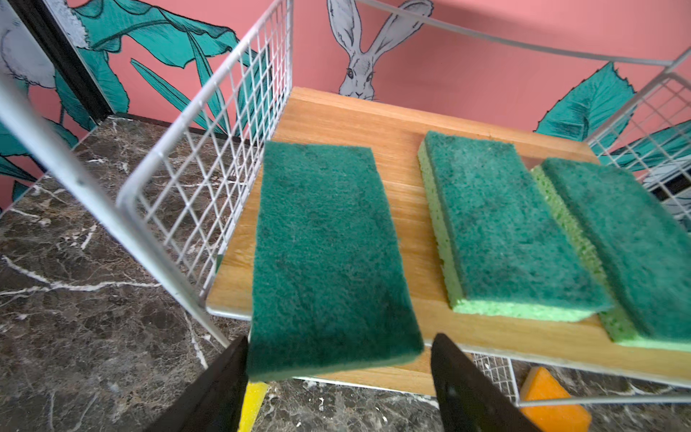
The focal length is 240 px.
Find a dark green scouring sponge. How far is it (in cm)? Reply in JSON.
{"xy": [334, 315], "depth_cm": 9.5}
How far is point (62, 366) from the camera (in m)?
0.281
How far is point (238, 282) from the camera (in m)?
0.120
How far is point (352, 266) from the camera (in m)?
0.108
